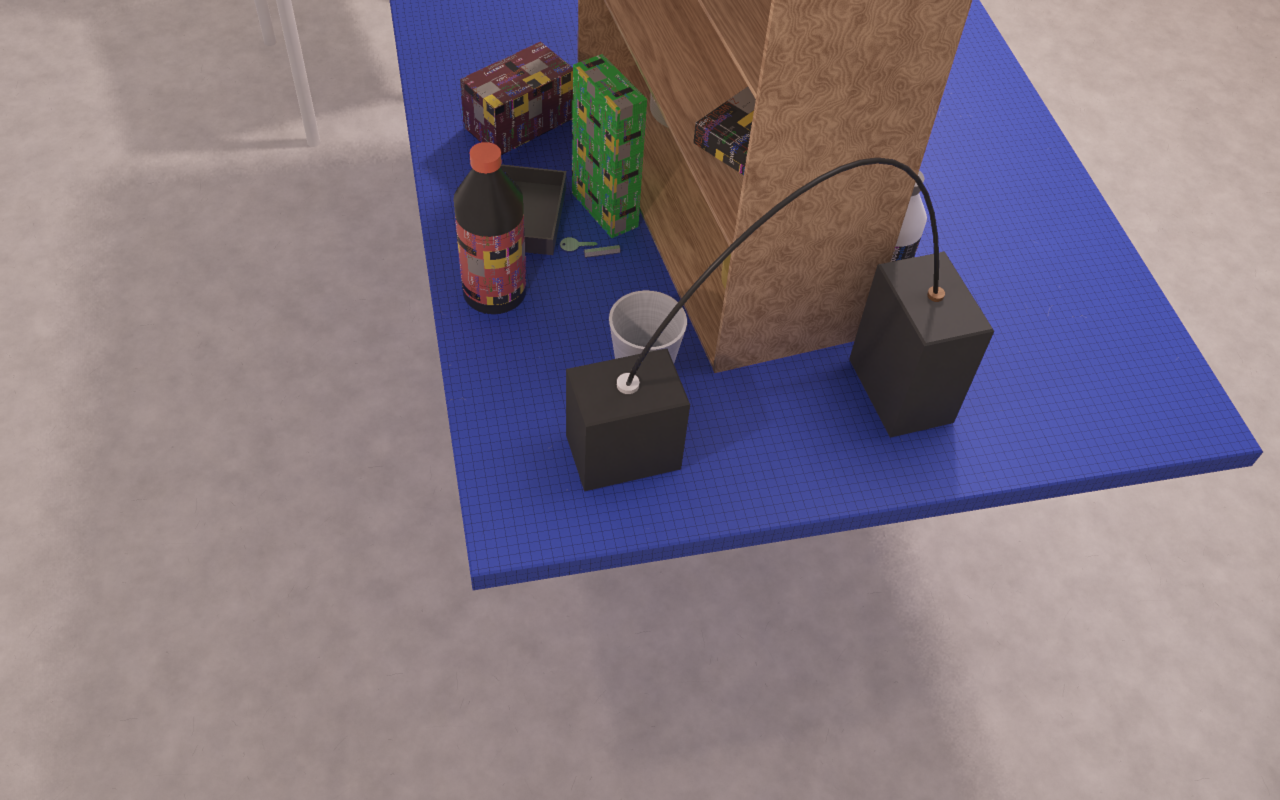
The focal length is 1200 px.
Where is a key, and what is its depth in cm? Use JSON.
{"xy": [574, 244], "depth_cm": 136.1}
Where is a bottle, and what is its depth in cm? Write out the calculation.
Pixel: (490, 234)
Edges: (456, 230), (523, 226)
Apparent size = sqrt((523 - 456)**2 + (230 - 226)**2) = 67 px
Real size ~ 6.7 cm
Distance from the camera = focal length * real size / apparent size = 1200 * 6.7 / 67 = 120.0 cm
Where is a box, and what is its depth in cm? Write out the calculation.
Pixel: (518, 97)
Edges: (499, 60), (537, 136)
Apparent size = sqrt((537 - 499)**2 + (136 - 60)**2) = 85 px
Real size ~ 9.9 cm
Distance from the camera = focal length * real size / apparent size = 1200 * 9.9 / 85 = 139.8 cm
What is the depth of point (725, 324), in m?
1.201
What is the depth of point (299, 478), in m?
2.092
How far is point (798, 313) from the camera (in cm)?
122.6
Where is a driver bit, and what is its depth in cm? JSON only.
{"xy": [602, 251], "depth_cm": 135.0}
